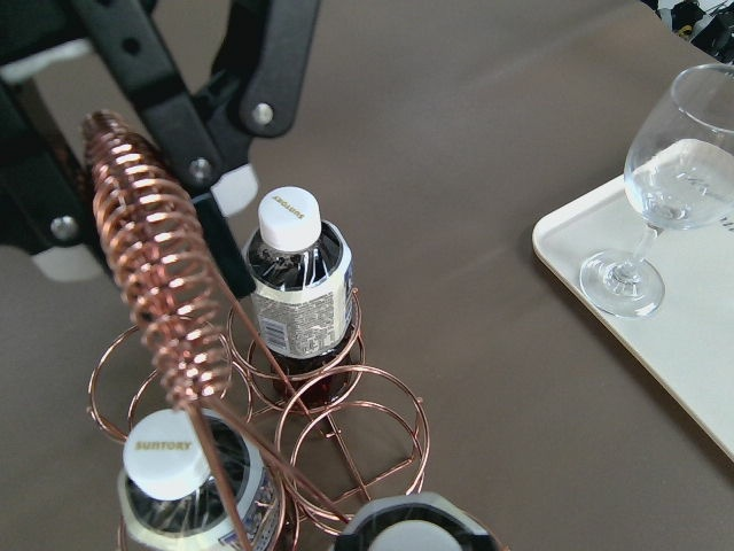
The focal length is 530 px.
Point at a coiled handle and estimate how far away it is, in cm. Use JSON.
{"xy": [150, 264], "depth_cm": 10.9}
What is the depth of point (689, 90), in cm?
31.6
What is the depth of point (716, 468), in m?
0.376
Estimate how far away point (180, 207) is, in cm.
11.6
